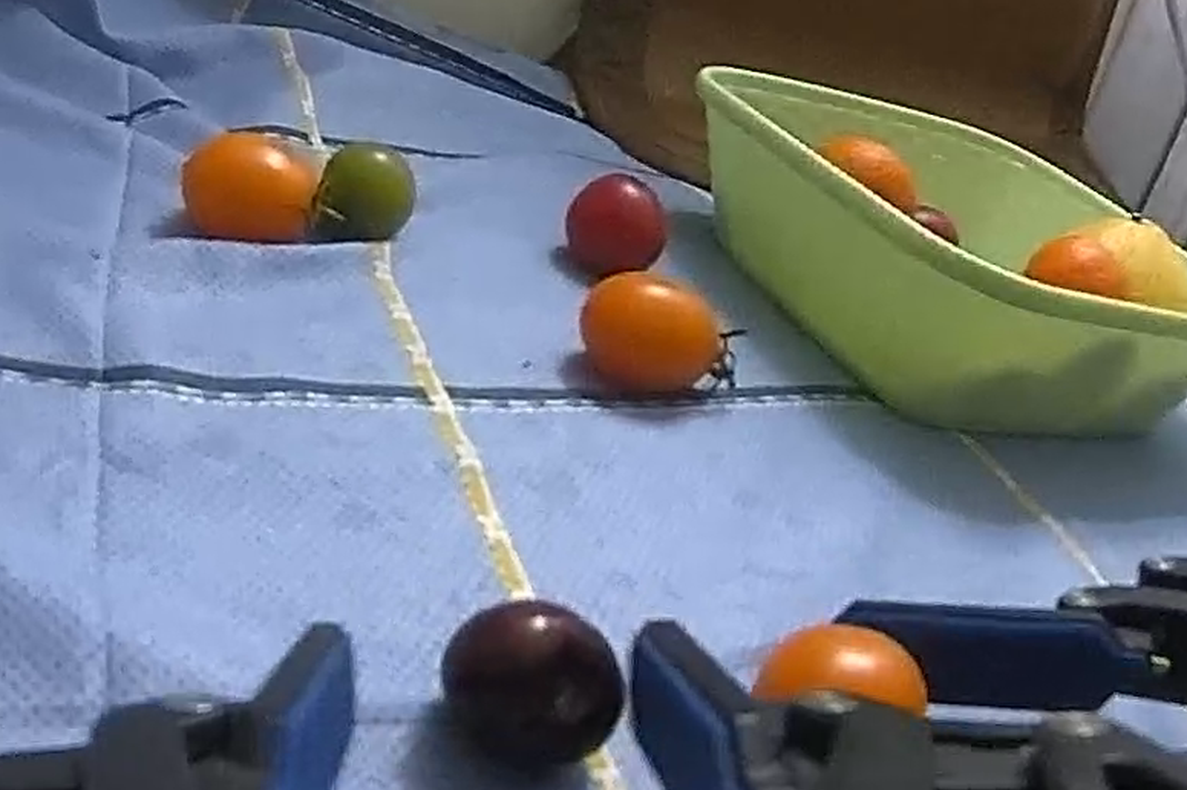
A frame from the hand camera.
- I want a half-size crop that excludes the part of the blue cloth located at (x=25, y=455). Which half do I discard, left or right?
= left
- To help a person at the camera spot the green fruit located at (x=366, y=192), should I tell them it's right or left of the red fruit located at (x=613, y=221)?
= left
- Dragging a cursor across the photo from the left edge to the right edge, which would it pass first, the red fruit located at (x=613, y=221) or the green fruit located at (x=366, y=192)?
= the green fruit
